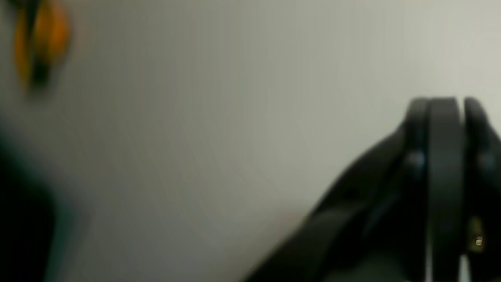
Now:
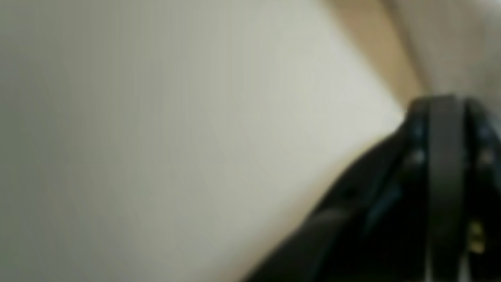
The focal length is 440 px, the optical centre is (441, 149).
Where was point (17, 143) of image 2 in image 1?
[389, 52]
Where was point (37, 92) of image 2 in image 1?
[405, 19]
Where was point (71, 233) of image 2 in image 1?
hidden
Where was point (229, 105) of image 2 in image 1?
out of view
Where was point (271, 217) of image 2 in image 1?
out of view
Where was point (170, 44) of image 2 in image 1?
out of view
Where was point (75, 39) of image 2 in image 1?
out of view
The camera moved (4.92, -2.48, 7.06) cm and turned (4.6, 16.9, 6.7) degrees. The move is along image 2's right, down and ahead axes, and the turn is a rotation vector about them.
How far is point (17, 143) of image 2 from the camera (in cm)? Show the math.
Same point in image 1: (389, 52)
Lens distortion: too large to triangulate
Estimated depth ≈ 15.6 cm
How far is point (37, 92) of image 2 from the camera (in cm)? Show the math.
Same point in image 1: (405, 19)
Lens distortion: too large to triangulate
Estimated depth ≈ 15.5 cm
